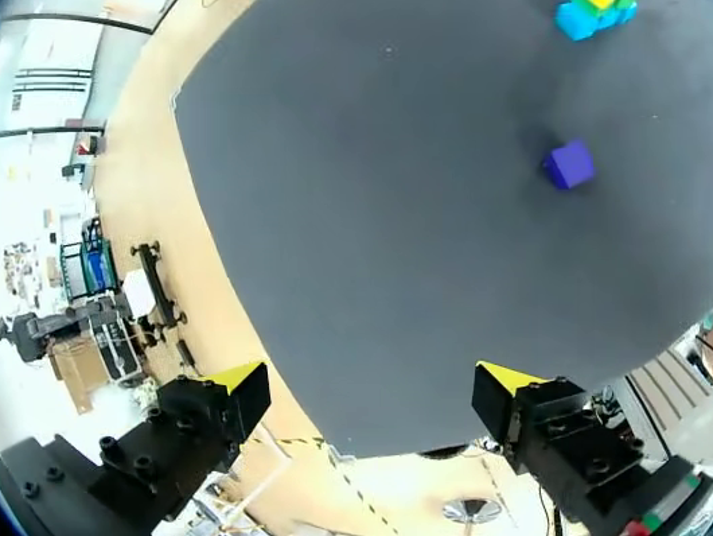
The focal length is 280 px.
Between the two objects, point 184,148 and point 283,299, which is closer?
point 283,299

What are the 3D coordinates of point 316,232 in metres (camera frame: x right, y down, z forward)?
(-0.042, -0.037, 0.294)

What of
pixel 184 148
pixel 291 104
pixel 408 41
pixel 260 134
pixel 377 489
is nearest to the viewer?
pixel 408 41

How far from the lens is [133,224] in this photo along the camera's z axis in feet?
6.55

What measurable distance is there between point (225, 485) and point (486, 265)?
3825 mm

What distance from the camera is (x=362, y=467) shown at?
1413 mm

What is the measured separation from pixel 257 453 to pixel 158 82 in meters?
3.22

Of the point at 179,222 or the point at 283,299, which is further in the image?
the point at 179,222

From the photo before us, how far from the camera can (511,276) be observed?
220mm

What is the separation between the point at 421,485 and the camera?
4.158 ft

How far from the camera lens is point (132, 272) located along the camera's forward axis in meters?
1.62

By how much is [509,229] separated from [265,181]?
10.43 inches

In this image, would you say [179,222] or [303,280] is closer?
[303,280]

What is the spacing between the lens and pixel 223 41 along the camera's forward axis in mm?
307

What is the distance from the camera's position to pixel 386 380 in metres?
0.29

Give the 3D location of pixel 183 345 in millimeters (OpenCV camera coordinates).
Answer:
(-1371, 614, 1884)

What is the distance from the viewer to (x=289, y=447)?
1.65 metres

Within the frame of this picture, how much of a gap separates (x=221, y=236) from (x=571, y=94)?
441 millimetres

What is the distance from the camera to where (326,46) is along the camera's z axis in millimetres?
247

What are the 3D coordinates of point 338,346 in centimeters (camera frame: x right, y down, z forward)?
(-2.1, 8.9, 31.1)

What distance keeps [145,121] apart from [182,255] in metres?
1.35

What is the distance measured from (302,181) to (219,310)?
1.55m

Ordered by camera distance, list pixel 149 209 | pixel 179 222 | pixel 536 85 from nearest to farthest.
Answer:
1. pixel 536 85
2. pixel 179 222
3. pixel 149 209
